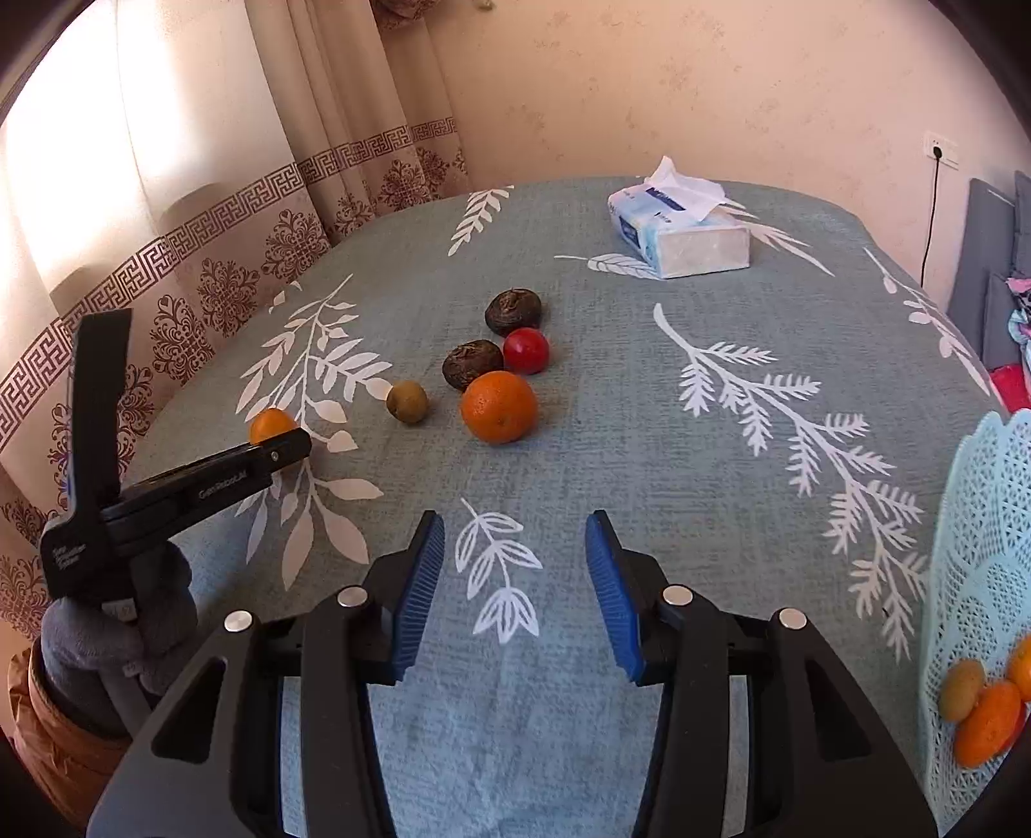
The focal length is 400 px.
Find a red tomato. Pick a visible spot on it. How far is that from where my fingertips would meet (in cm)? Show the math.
Where the fingertips would meet: at (514, 532), depth: about 12.9 cm
Red tomato: at (524, 350), depth: about 24.1 cm
Ahead = object depth - fingertip depth = 24.1 - 12.9 = 11.2 cm
Right of the fingertips: about 0.7 cm
Down from the fingertips: about -8.1 cm
Distance = sqrt(ahead^2 + right^2 + down^2) = sqrt(11.2^2 + 0.7^2 + (-8.1)^2) = 13.8 cm
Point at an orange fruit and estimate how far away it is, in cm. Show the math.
Location: (499, 403)
Edges: (478, 376), (519, 438)
Span in the image = sqrt((519 - 478)^2 + (438 - 376)^2) = 74 px
Actual span: about 3.8 cm
Depth = focal length * actual span / span in the image = 400 * 3.8 / 74 = 20.5 cm
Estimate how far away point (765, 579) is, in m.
0.131
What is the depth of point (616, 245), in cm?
35.6
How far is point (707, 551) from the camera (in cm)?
14.9
